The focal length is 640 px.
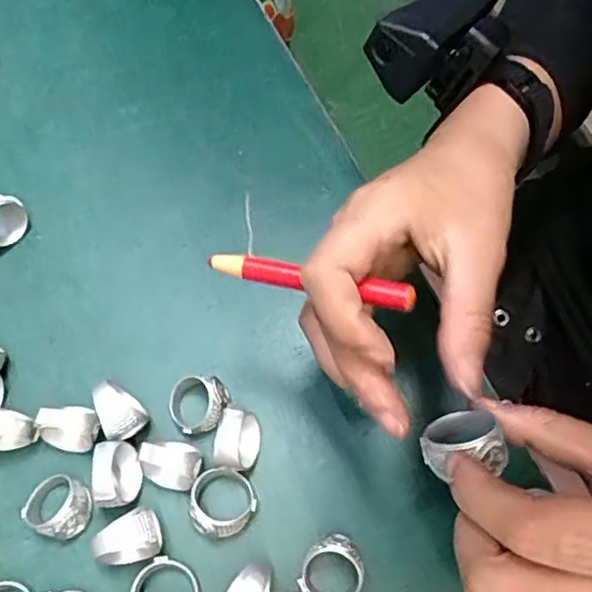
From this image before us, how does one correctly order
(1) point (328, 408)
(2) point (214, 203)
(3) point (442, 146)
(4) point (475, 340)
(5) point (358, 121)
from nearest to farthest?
(4) point (475, 340) → (3) point (442, 146) → (1) point (328, 408) → (2) point (214, 203) → (5) point (358, 121)

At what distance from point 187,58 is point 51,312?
166mm

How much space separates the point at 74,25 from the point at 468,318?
0.989 feet

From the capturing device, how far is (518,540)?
0.168 meters

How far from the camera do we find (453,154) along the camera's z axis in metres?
0.241

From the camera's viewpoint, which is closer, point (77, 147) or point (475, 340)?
point (475, 340)

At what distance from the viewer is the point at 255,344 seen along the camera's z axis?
30.0cm

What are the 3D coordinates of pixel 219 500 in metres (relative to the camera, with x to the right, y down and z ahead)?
(-0.032, 0.087, 0.271)

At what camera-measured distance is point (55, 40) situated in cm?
37.6

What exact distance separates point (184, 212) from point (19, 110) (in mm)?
116

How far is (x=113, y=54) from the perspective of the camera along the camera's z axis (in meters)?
0.371

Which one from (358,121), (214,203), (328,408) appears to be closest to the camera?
(328,408)

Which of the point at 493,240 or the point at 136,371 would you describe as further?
the point at 136,371

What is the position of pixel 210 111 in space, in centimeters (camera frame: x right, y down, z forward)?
(-4.7, -10.2, 35.3)

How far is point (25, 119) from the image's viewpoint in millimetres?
352

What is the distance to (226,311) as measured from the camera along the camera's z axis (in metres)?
0.308

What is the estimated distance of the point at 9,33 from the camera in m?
0.376

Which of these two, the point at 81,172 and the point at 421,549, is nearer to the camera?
the point at 421,549

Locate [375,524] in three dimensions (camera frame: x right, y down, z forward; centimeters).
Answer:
(3.3, 9.4, 26.4)

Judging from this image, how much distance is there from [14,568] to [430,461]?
7.03 inches

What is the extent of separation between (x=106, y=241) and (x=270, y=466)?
0.459 ft

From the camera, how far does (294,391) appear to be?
0.290m

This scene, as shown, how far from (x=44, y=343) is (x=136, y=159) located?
0.353ft
